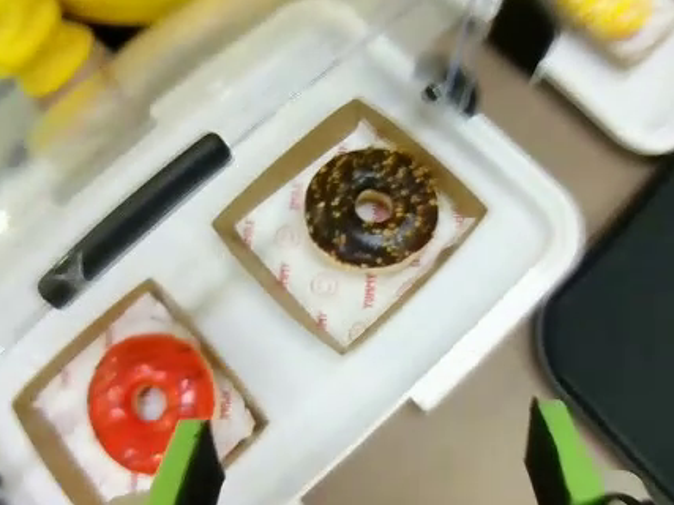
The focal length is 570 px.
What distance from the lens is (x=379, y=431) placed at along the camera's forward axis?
0.372 metres

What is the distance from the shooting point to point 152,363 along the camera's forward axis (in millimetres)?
349

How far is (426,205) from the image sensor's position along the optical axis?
0.381 meters

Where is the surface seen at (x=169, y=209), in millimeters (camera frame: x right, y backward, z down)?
(-64, -211, -17)

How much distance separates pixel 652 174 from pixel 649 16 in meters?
0.158

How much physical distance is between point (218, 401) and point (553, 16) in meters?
0.366

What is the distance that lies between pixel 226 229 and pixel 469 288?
0.173 m

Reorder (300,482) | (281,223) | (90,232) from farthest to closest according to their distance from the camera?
1. (281,223)
2. (300,482)
3. (90,232)

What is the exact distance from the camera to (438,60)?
1.262 ft

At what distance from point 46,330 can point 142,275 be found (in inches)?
3.54

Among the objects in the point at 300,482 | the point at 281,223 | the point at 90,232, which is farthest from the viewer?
the point at 281,223

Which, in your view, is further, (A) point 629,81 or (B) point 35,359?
(A) point 629,81

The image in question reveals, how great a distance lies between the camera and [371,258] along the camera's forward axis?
37.2cm

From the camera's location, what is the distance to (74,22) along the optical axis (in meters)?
0.460

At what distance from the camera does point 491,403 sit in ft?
1.229

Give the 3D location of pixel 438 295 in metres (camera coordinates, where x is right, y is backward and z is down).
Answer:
(0.070, -0.390, 0.030)

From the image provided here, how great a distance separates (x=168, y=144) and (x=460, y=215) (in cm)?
23.6

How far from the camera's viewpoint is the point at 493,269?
39.3 cm

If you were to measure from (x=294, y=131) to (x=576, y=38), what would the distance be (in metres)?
0.258

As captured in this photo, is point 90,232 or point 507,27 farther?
point 507,27

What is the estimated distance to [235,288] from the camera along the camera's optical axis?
0.400 m

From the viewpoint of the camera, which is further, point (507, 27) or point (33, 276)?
point (507, 27)

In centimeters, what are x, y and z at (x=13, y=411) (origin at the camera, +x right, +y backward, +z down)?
(-22.7, -34.8, 11.2)
